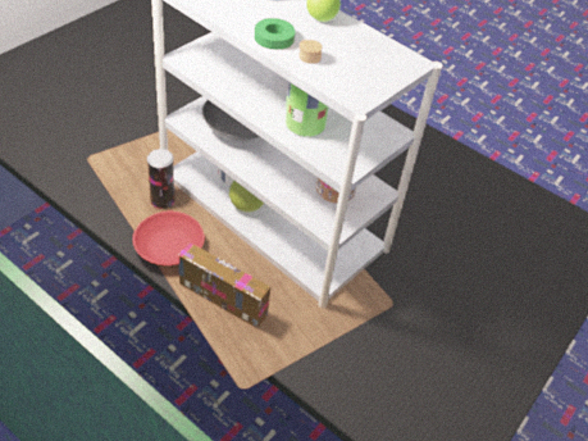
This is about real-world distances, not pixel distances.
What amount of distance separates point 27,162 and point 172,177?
0.366 metres

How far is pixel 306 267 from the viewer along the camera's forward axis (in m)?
1.459

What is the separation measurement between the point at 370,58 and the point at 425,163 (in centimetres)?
60.2

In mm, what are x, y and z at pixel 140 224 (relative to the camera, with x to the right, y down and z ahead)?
(-315, 9, 1471)

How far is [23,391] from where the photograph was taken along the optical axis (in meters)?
1.477

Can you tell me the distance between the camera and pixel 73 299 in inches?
82.41

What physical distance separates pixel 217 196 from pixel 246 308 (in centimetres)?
31.7

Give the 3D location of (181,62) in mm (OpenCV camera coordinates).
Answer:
(-219, -306, 1371)

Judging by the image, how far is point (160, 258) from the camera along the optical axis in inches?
57.37

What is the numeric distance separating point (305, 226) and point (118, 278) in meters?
1.006

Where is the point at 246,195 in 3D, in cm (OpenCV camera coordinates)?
(-9.9, -5.2, 148.9)

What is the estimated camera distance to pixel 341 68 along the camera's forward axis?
1.144 metres

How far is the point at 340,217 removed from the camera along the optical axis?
122.1cm

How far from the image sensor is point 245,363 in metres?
1.321

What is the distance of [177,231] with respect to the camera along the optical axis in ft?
4.938

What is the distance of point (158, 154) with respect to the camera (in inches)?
57.89

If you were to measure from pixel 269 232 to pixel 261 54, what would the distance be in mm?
465
